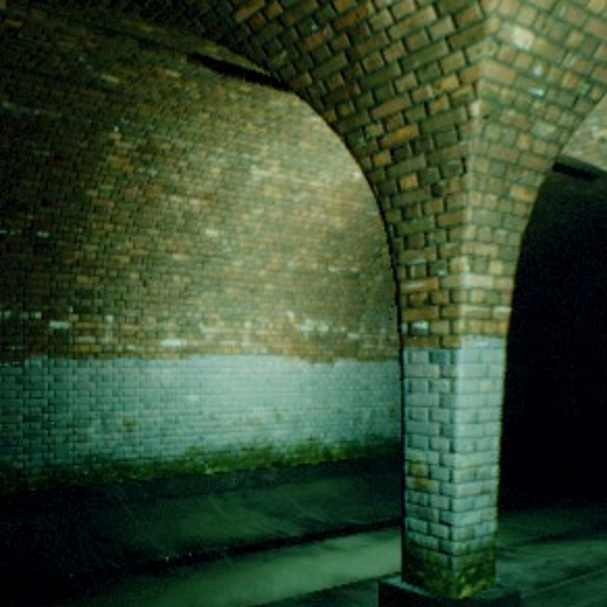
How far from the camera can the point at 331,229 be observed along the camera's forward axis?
998cm

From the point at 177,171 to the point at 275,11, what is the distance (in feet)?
11.8

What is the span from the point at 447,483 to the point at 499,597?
82 cm

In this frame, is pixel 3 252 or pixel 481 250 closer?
pixel 481 250

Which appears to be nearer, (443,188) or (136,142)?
(443,188)

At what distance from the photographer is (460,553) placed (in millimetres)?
4257

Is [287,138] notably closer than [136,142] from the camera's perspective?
No

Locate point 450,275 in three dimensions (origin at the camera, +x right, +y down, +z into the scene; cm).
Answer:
(85, -13, 440)

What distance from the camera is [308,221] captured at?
962cm

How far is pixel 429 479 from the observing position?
4415 mm

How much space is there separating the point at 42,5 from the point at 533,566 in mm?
5964

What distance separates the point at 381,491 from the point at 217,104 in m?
6.37

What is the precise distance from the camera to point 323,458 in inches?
410

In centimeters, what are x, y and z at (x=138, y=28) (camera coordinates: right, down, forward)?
(-133, -211, 541)

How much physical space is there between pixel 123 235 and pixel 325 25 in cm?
428

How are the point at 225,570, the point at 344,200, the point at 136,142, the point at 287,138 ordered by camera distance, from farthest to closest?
the point at 344,200, the point at 287,138, the point at 136,142, the point at 225,570

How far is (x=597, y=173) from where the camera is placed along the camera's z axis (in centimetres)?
1039

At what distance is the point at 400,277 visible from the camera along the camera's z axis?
4.67 metres

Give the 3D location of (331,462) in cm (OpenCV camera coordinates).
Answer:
(40, 252, 1040)

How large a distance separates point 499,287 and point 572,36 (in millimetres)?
1413

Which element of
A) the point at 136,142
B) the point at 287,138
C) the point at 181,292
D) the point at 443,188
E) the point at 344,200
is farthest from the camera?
the point at 344,200

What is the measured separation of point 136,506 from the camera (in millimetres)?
7820

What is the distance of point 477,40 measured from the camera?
3.99 meters
